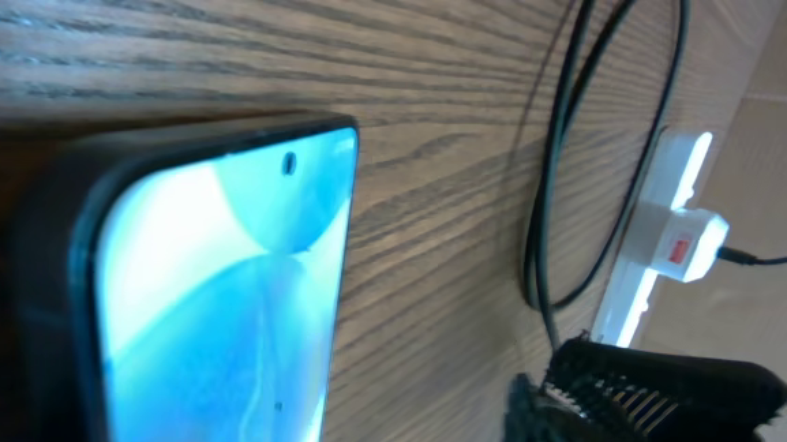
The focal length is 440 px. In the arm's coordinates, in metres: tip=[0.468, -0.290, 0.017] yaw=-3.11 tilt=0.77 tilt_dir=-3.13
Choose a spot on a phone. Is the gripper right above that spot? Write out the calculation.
Phone: at (179, 243)
Where the gripper would land: (309, 372)
Gap right in the picture ≈ -0.027 m
Gap up in the picture ≈ 0.046 m
Picture right, in the arm's axes = (cos(yaw), sin(yaw)) = (cos(-3.11), sin(-3.11)) = (-1.000, -0.032)
Picture up, in the arm's axes = (-sin(yaw), cos(yaw)) = (0.032, -1.000)
Move = gap right · picture right + gap up · picture up = -0.027 · (-1.000, -0.032) + 0.046 · (0.032, -1.000) = (0.028, -0.045) m
New position = tip + move = (0.468, -0.290) + (0.028, -0.045) = (0.496, -0.335) m
Distance to move = √(0.028² + (-0.045)²) = 0.053 m
Lined up (within 0.02 m)? 0.053 ≥ 0.02, so no
